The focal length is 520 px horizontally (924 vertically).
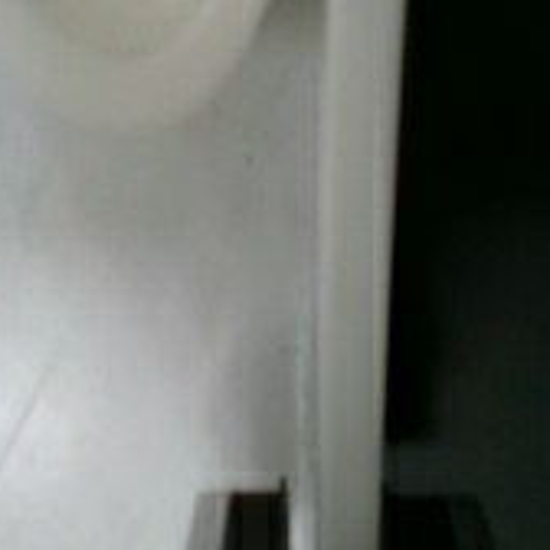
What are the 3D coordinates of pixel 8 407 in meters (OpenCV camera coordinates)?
(-0.048, 0.013, 0.097)

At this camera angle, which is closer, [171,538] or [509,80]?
[509,80]

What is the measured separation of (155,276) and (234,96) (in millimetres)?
23

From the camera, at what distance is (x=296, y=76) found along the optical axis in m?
0.08

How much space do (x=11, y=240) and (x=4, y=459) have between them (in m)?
0.03

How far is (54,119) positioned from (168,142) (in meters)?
0.02

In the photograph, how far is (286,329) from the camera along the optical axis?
0.09 metres

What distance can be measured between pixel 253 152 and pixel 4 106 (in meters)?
0.04

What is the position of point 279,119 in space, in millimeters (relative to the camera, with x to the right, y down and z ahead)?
(1, -14, 83)

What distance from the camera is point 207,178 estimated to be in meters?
0.09

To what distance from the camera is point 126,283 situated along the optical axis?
0.297 ft

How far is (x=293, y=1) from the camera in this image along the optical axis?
0.08 meters

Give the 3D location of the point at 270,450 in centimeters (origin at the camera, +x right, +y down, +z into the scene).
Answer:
(-0.1, 1.8, 9.7)

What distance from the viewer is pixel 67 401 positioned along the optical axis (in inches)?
3.79

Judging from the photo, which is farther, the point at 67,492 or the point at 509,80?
the point at 67,492

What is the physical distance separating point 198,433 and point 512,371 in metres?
0.06

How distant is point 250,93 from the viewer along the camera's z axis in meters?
0.08

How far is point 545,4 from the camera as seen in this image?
7.8 cm

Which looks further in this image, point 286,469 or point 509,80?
point 286,469

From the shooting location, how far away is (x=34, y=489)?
101 millimetres

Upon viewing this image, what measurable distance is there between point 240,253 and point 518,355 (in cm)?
4.6
